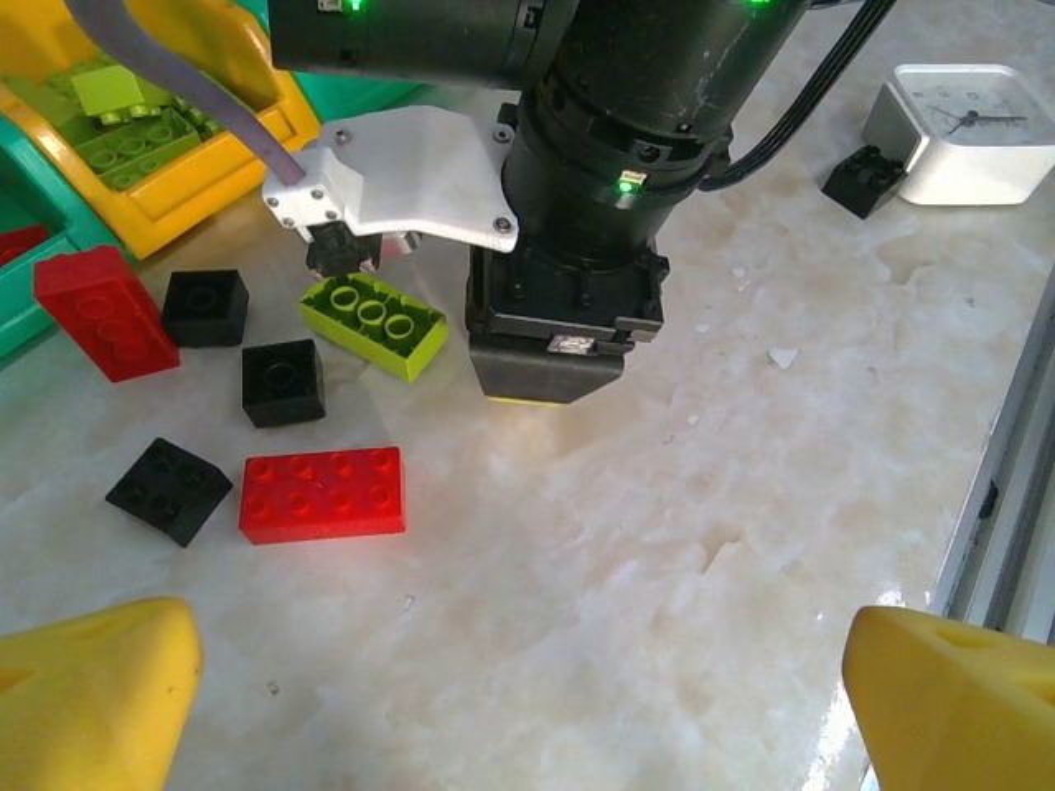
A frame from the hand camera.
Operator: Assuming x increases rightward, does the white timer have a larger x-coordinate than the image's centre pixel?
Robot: yes
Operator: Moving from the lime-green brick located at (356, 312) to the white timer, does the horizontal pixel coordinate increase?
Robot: yes
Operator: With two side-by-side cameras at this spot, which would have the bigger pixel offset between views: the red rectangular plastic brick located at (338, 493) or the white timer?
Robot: the red rectangular plastic brick
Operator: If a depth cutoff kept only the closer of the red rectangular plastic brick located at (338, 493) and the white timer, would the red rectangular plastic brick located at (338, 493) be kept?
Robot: yes
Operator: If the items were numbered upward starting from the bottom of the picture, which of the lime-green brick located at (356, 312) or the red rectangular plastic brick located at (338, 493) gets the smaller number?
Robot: the red rectangular plastic brick
